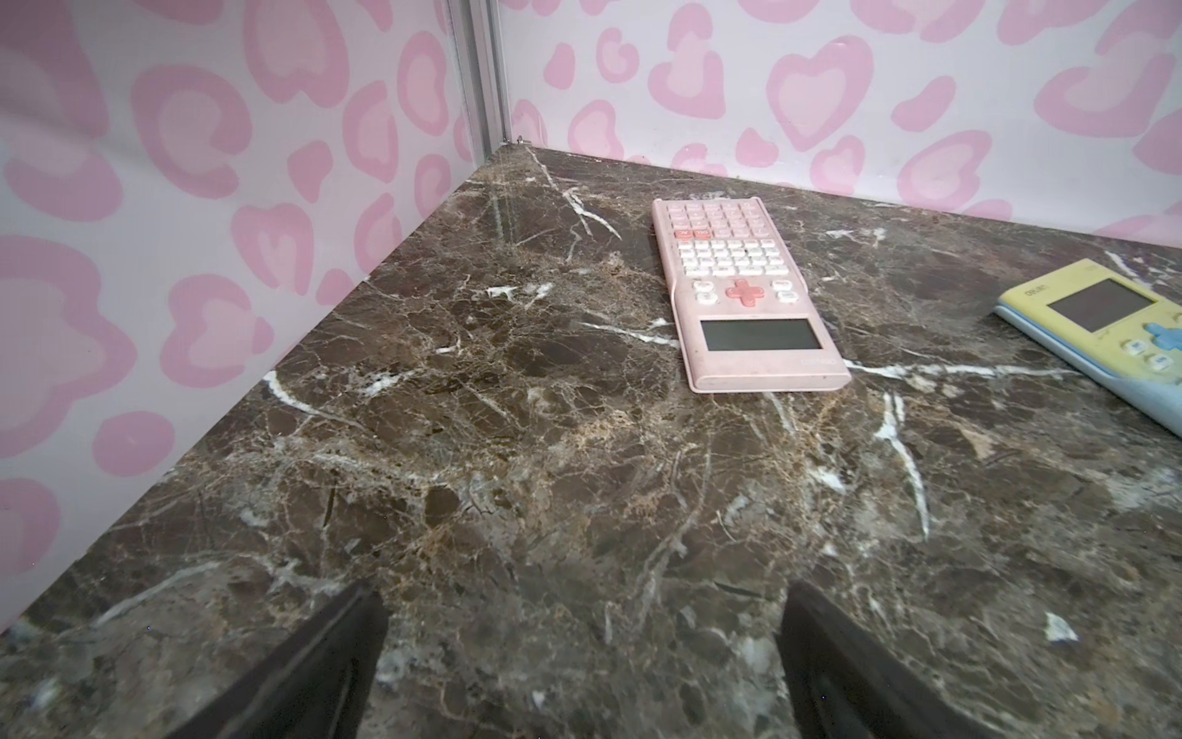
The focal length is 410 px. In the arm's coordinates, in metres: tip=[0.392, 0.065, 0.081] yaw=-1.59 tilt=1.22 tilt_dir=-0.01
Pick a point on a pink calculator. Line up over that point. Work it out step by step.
Pink calculator: at (753, 334)
Going straight down, the gripper lands at: (584, 664)
Gap right in the image ≈ 0.092 m
Gap up in the image ≈ 0.136 m
Image right, in the arm's axes = (cos(yaw), sin(yaw)) = (cos(-1.59), sin(-1.59)) = (-0.019, -1.000)
Image up, in the arm's axes = (-sin(yaw), cos(yaw)) = (1.000, -0.019)
Move = gap right × image right + gap up × image up = 0.092 × (-0.019, -1.000) + 0.136 × (1.000, -0.019) = (0.134, -0.095) m
New position = tip + move = (0.392, 0.065) + (0.134, -0.095) = (0.526, -0.030) m
Distance to move = √(0.134² + (-0.095)²) = 0.164 m
Lined up to begin with (within 0.02 m)? 0.164 ≥ 0.02, so no
